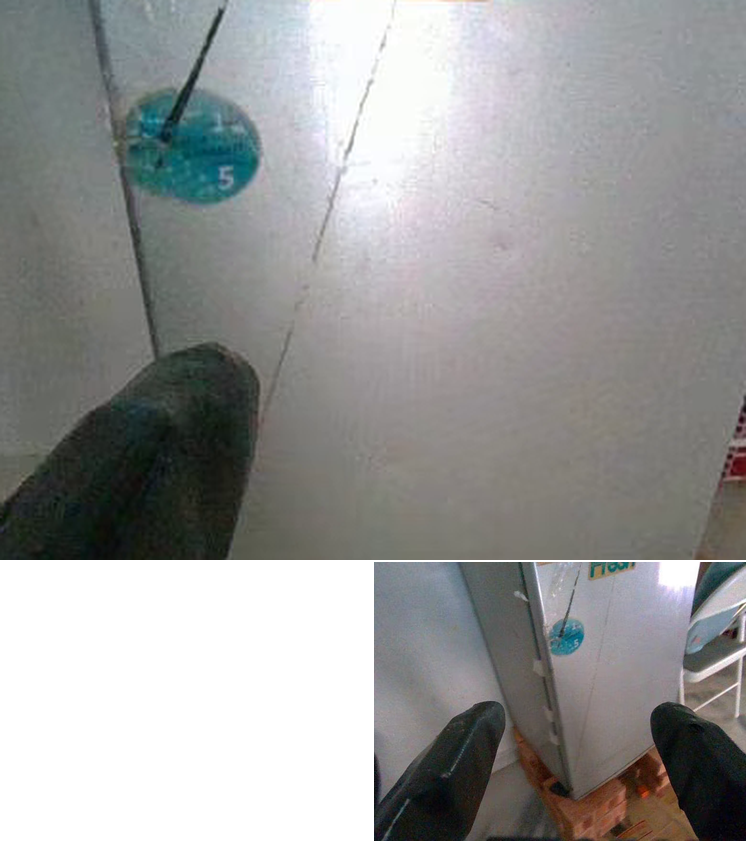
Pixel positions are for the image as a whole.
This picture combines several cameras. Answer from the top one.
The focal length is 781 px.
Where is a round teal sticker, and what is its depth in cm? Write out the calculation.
Pixel: (193, 146)
Edges: (127, 146), (261, 146)
Span in pixels = 261 − 127 = 134 px
Real span ≈ 7.7 cm
Depth = focal length × real span / span in pixels = 781 × 7.7 / 134 = 44.9 cm
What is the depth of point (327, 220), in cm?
50.0
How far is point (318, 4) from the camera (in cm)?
43.1
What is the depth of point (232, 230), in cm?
49.4
